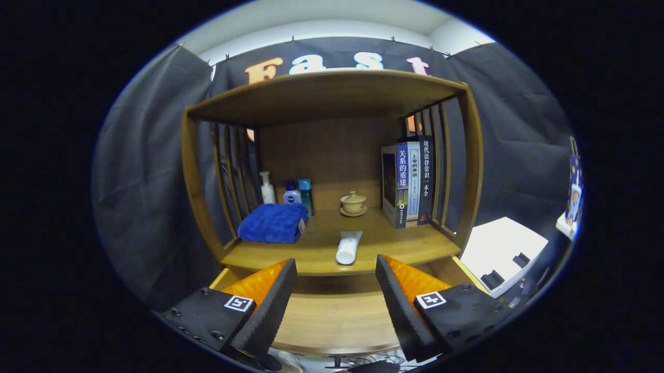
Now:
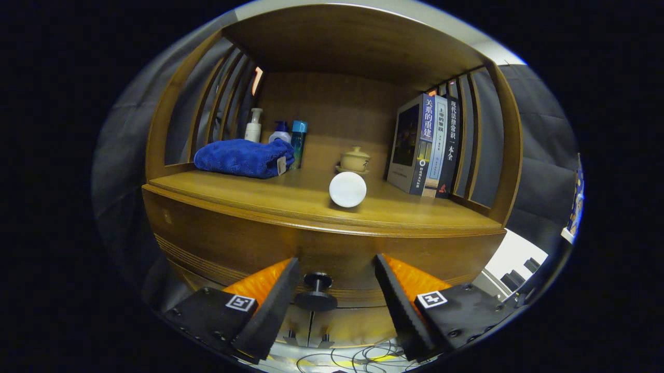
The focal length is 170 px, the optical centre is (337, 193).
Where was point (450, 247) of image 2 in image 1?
hidden
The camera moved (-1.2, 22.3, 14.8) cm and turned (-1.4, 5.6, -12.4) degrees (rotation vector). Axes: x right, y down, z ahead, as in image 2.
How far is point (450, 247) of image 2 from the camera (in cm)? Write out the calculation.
Match in image 1: hidden, so can't triangulate
Depth by eye ≈ 15.0 cm
